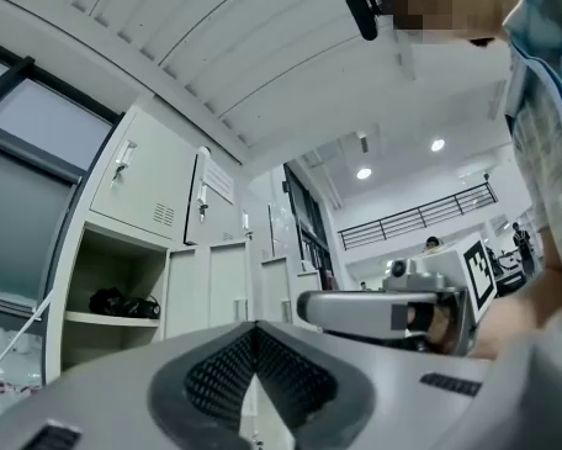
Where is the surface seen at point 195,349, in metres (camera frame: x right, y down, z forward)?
(-0.035, 0.054, 0.065)

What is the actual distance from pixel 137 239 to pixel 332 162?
4.850 m

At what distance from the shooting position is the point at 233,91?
1.381 meters

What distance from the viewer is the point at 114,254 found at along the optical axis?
1.810 feet

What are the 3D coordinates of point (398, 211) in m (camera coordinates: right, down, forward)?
(3.435, -0.410, 5.122)

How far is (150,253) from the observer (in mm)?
575

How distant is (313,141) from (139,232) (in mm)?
1829

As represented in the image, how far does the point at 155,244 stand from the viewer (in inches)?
17.70

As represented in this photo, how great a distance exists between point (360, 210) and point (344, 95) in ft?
14.951

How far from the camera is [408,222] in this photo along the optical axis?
5.065 meters

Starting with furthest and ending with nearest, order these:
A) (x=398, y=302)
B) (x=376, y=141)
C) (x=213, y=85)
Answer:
(x=376, y=141), (x=213, y=85), (x=398, y=302)

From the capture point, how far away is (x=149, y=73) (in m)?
0.972

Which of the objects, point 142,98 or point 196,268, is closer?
point 196,268

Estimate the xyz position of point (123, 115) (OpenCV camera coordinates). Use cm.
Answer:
(-117.0, -88.0, 101.4)

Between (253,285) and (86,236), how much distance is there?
1.654ft

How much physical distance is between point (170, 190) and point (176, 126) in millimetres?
1062

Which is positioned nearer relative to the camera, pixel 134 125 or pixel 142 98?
pixel 134 125

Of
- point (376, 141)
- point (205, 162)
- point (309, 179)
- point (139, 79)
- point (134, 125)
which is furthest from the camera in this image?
point (309, 179)

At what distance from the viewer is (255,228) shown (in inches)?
37.77

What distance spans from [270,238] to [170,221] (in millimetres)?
647

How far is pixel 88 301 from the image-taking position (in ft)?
1.468

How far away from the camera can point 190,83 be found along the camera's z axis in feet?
4.009

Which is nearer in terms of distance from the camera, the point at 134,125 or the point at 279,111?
the point at 134,125
